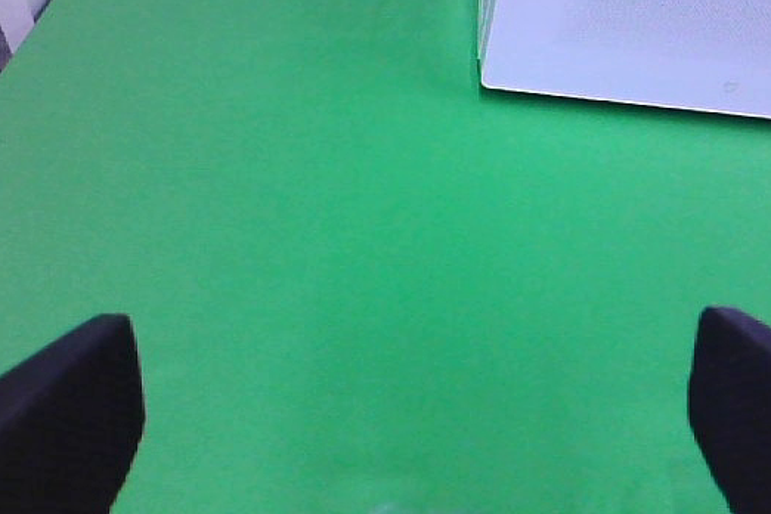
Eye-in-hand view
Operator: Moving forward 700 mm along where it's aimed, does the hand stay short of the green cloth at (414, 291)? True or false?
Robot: False.
